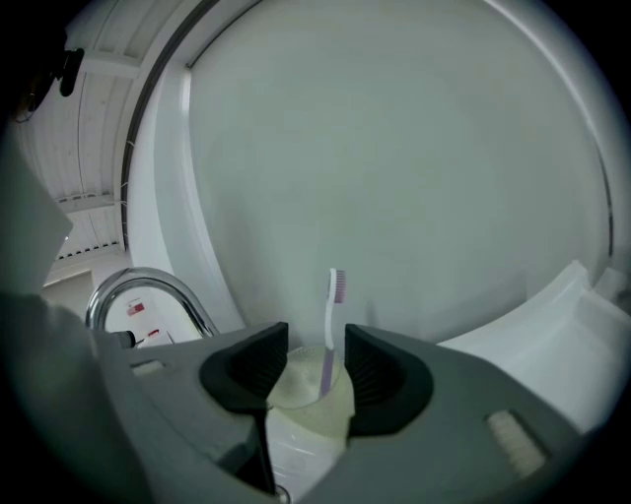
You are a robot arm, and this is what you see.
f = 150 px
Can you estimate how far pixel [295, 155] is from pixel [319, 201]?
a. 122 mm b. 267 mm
a.
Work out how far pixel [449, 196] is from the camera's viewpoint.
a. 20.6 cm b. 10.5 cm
a.
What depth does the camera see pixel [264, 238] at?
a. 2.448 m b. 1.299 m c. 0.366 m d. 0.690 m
c.
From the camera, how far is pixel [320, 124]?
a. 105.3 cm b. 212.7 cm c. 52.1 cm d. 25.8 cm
d.
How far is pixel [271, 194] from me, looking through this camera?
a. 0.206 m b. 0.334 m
b.
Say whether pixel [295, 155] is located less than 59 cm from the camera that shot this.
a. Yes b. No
a.
